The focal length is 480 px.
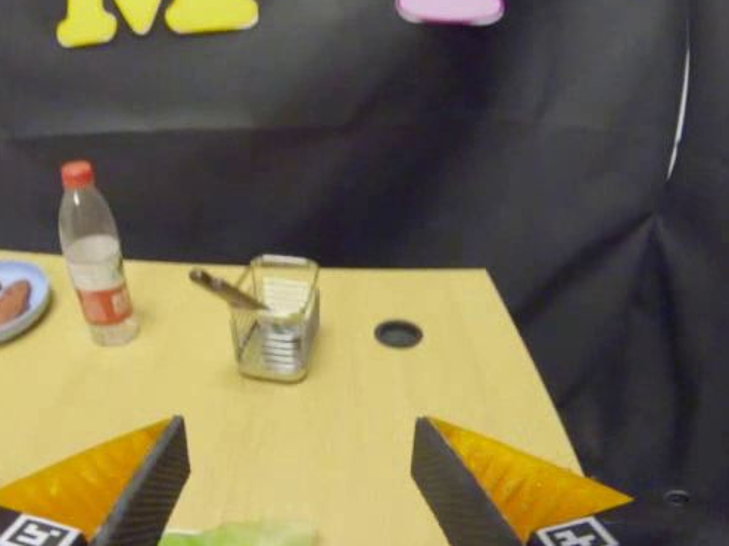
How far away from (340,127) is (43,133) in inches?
20.64

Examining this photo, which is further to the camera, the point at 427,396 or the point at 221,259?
the point at 221,259

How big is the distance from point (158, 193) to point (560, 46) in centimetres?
72.4

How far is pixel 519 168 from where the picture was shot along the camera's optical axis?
744mm

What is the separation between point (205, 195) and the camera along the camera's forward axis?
0.743 meters

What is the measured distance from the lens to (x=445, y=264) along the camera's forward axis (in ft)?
2.762

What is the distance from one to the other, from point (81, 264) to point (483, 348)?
443 millimetres

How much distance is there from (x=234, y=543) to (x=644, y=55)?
0.907 meters

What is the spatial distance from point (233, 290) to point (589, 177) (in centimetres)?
64.5

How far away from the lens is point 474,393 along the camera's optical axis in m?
0.454

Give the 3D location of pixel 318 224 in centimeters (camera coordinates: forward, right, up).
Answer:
(79.1, -7.6, 9.3)

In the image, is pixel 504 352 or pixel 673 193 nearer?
pixel 504 352

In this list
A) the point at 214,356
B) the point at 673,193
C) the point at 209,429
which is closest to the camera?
the point at 209,429

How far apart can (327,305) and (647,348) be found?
591 millimetres

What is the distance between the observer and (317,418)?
42.5cm

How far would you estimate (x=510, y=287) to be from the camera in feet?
2.825

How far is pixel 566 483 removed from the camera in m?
0.105

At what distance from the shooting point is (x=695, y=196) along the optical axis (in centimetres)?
62.2

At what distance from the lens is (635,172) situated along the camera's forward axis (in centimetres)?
71.9

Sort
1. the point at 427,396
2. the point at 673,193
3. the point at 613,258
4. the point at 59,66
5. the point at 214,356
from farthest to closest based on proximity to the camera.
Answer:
the point at 613,258, the point at 673,193, the point at 59,66, the point at 214,356, the point at 427,396

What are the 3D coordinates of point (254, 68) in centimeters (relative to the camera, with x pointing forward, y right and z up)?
(64.2, -16.3, 35.4)

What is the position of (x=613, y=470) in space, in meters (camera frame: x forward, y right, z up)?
(0.763, 0.500, -0.461)

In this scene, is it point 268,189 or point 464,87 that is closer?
point 464,87
